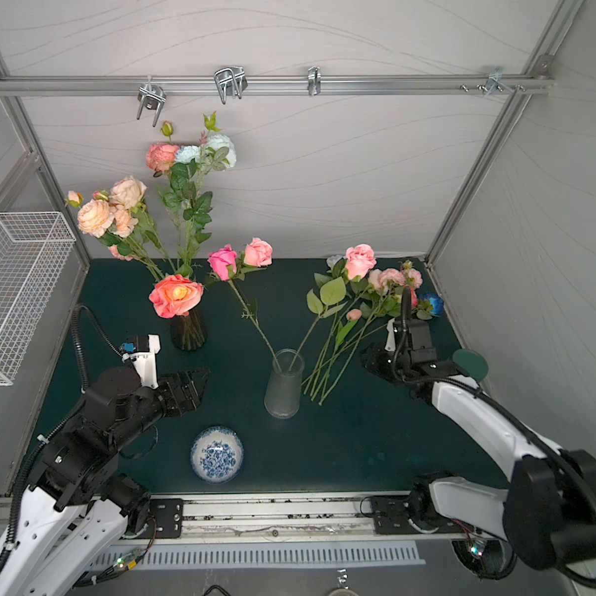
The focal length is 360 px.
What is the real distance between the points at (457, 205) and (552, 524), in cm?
91.5
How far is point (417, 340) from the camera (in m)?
0.682
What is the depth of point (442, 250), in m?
1.228
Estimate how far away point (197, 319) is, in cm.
97.0
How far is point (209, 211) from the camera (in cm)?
82.1
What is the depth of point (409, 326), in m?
0.681
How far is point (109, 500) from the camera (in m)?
0.640
